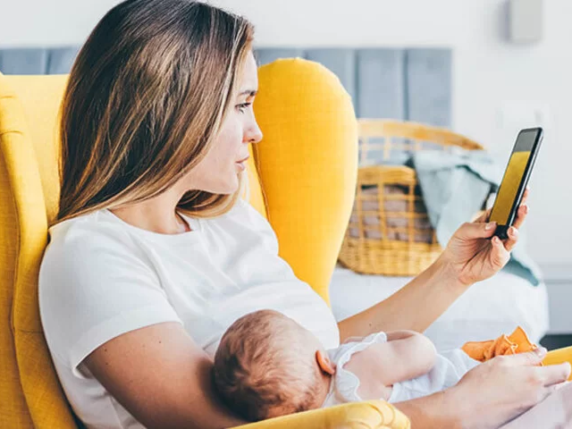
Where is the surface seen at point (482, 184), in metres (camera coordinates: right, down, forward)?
(0.51, -0.08, 2.55)

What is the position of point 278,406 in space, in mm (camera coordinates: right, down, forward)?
(-8, 197, 1008)

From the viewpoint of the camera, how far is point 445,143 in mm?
3162

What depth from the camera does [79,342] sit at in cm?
98

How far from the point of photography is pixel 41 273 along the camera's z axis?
1035 mm

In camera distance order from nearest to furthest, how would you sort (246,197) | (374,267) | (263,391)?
(263,391) < (246,197) < (374,267)

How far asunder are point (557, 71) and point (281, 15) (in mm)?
983

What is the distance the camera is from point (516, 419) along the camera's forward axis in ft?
3.43

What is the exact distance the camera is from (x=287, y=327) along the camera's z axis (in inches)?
40.4

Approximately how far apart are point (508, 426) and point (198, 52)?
53 centimetres

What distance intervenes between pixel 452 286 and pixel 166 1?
55cm

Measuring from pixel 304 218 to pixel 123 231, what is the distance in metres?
0.48

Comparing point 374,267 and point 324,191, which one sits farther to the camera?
point 374,267

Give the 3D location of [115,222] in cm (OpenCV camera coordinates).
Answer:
(-19, 1, 109)

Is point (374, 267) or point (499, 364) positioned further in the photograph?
point (374, 267)

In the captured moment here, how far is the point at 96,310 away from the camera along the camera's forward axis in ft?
3.18

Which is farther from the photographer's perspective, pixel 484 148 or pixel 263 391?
pixel 484 148

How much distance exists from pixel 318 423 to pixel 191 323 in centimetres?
27

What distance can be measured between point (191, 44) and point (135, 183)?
6.6 inches

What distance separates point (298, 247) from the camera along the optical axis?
4.96ft

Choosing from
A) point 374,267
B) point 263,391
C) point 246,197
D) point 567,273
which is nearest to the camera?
point 263,391

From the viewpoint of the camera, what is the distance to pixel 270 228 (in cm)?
137

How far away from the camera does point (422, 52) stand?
3359 millimetres
